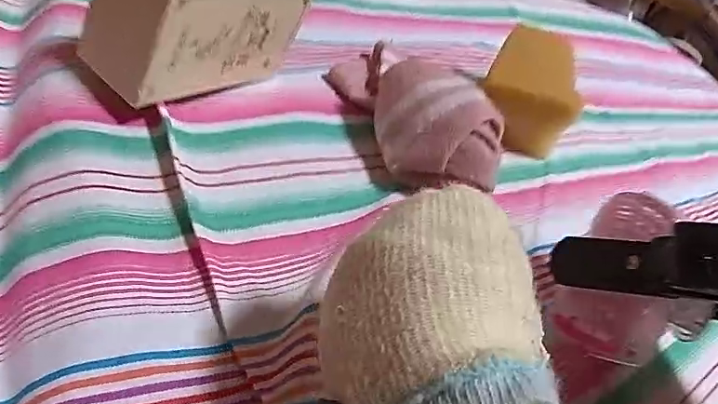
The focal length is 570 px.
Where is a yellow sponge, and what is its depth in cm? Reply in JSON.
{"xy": [530, 82], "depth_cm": 30.8}
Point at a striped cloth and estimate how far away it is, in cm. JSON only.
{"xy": [65, 338], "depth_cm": 14.3}
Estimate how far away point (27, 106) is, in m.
0.193
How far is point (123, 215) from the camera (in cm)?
17.7
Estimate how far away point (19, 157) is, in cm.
17.8
